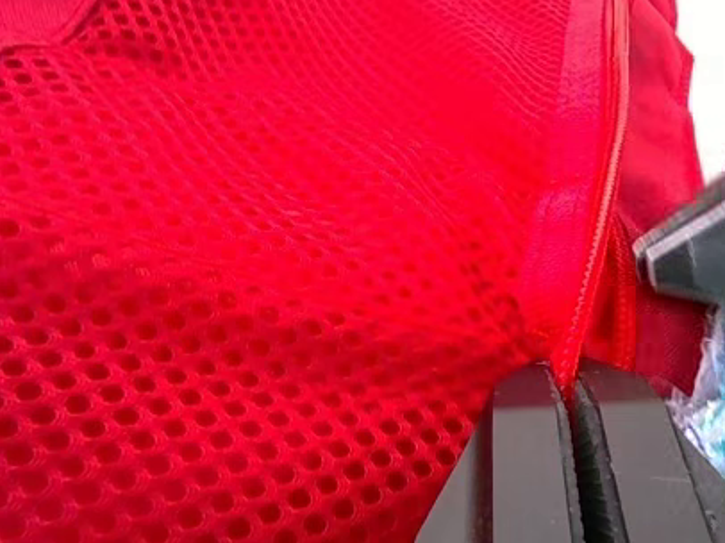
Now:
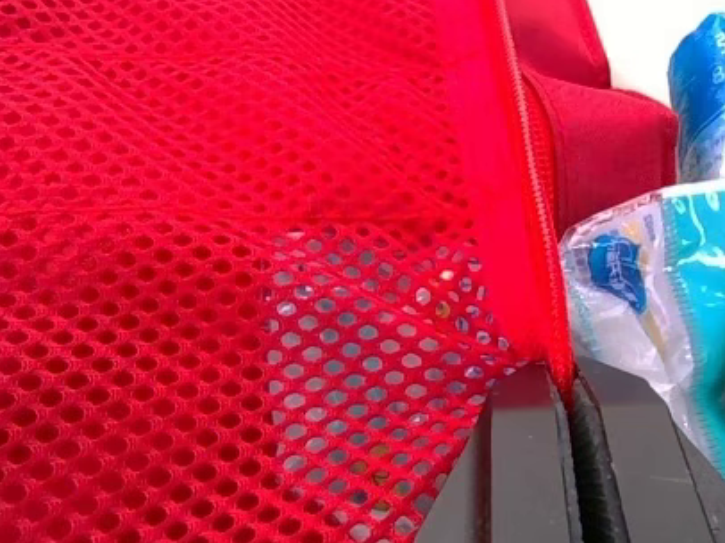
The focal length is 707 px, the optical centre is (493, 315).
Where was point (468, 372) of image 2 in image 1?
hidden
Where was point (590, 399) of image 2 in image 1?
on the gripper
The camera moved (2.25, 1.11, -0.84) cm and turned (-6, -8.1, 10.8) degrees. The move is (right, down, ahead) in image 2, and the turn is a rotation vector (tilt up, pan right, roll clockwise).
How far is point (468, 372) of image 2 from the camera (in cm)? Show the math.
Match in image 1: hidden, so can't triangulate
Depth ≈ 11.3 cm
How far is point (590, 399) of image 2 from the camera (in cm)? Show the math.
Match in image 1: it moves with the camera, so can't triangulate
Depth ≈ 8.2 cm
